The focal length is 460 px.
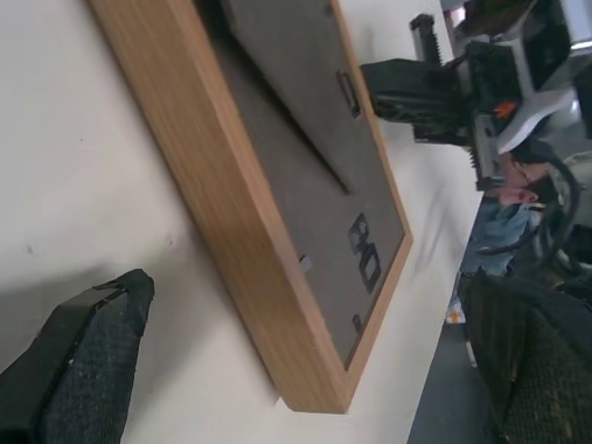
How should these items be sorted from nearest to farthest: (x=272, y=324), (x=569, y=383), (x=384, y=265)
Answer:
1. (x=569, y=383)
2. (x=272, y=324)
3. (x=384, y=265)

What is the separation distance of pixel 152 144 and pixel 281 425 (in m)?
0.101

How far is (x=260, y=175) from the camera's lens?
0.393ft

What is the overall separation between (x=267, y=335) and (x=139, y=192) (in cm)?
5.5

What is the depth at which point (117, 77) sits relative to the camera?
0.369 feet

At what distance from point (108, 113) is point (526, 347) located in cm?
10.0

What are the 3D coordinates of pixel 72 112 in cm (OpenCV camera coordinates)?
(-5.0, -2.4, 10.1)

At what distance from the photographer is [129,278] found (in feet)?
0.283

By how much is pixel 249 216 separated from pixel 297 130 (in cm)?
4.0

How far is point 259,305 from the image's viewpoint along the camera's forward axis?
0.130 metres

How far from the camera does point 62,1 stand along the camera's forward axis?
10.2cm

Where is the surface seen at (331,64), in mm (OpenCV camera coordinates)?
(14, -64, 192)

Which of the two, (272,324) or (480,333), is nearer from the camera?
(480,333)

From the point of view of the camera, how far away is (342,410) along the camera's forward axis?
0.138m

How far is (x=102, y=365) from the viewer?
0.072m

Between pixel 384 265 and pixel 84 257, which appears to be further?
pixel 384 265

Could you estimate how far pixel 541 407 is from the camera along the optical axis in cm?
7.2

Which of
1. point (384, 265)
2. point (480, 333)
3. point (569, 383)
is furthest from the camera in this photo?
point (384, 265)

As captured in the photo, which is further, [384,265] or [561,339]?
[384,265]

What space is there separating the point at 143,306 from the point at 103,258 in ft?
0.071

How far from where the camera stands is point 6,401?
0.186 feet

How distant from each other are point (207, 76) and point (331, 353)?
3.32 inches

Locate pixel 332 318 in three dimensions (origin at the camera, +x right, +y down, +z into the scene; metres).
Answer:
(0.011, 0.030, 0.143)
